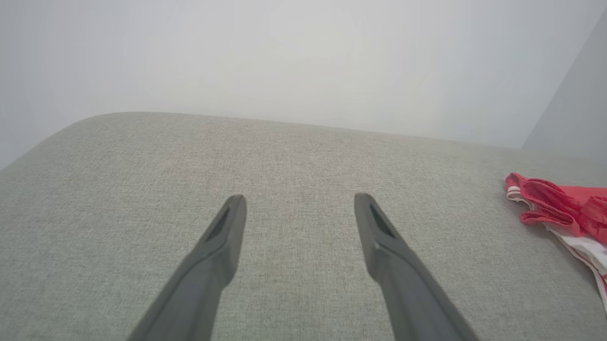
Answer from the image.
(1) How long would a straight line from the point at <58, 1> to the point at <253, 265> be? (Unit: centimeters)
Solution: 63.5 centimeters
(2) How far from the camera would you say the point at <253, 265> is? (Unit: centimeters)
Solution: That's 21.1 centimeters.
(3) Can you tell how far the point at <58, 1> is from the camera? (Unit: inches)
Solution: Depth: 19.3 inches.
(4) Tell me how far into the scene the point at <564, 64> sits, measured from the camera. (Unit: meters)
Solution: Around 0.608 meters.
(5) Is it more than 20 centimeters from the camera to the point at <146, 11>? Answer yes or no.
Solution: yes
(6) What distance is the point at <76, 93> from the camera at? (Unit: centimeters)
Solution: 58.9 centimeters from the camera.
